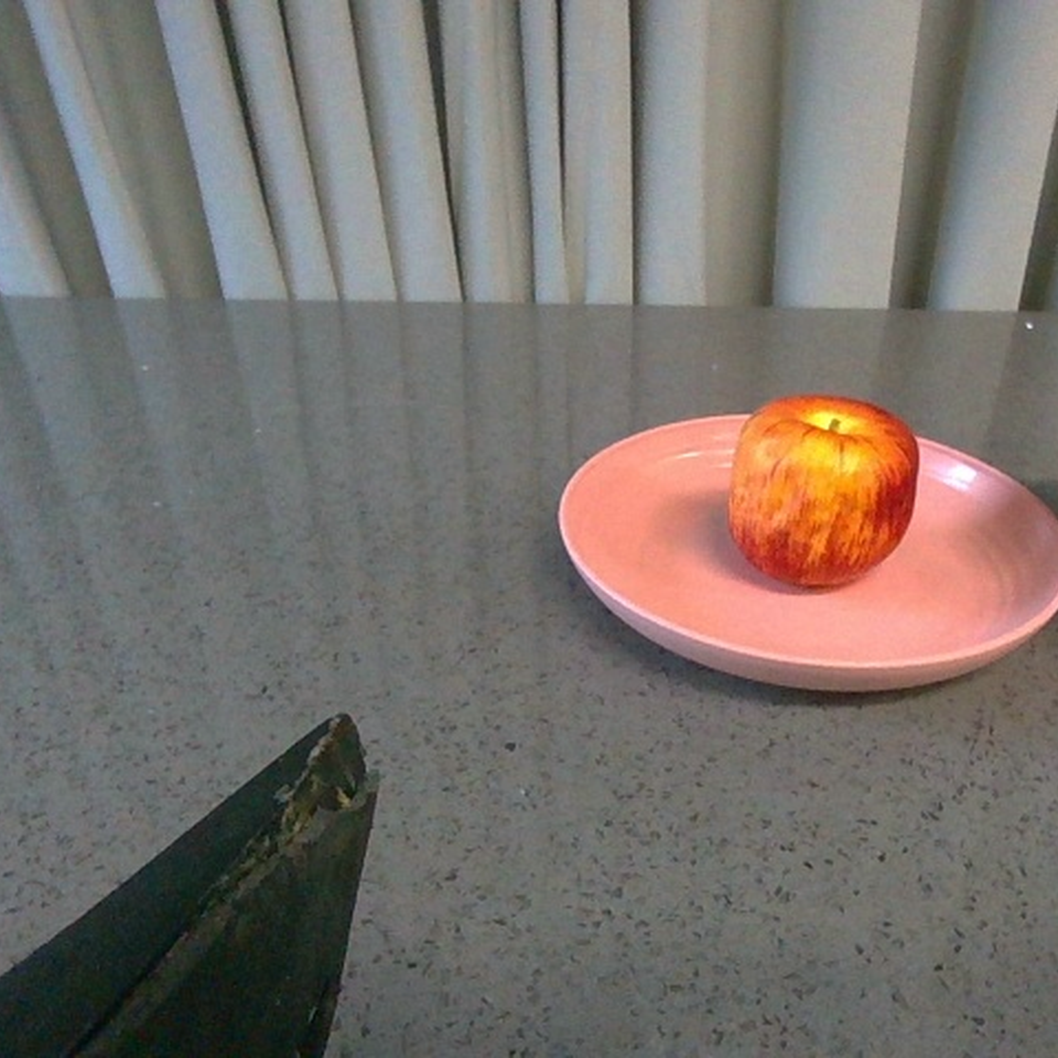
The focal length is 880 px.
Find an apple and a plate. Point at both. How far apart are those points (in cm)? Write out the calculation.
Apple: pixel (823, 492), depth ≈ 29.9 cm
Plate: pixel (948, 607), depth ≈ 32.7 cm
Difference in the image plane ≈ 6.7 cm
Depth difference = 32.7 - 29.9 = 2.8 cm
Total distance = sqrt(difference in the image plane^2 + depth difference^2) = sqrt(6.7^2 + 2.8^2) = 7.3 cm
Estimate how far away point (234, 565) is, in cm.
35.6
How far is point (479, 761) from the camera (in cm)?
25.9
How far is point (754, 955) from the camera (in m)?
0.204
